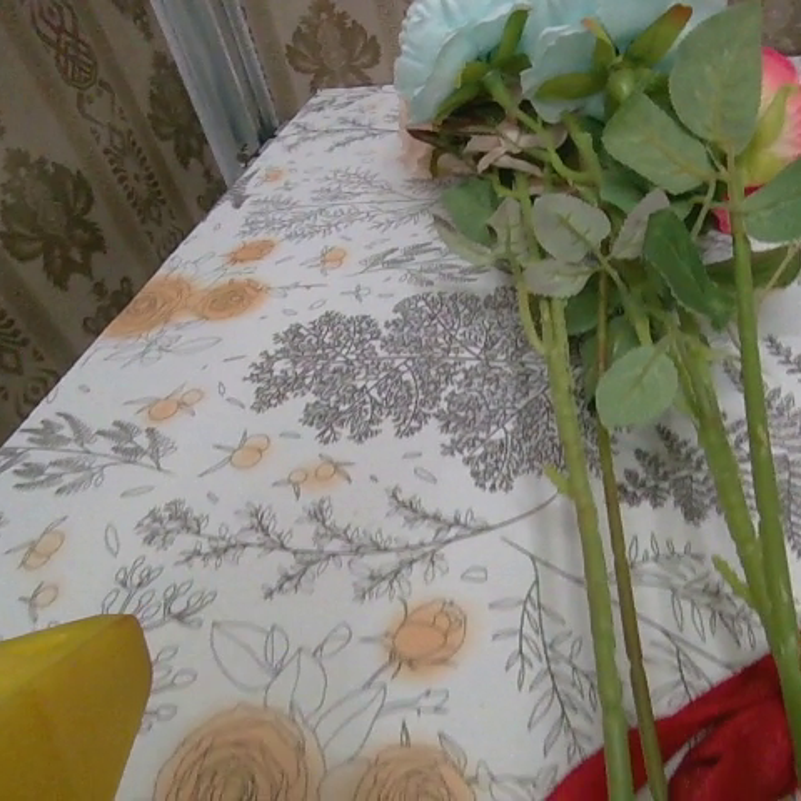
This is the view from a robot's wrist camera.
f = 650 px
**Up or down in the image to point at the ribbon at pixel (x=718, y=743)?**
Down from the camera's view.

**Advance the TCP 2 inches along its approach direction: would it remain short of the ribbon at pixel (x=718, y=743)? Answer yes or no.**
No

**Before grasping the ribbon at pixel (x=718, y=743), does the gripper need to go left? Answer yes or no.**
No

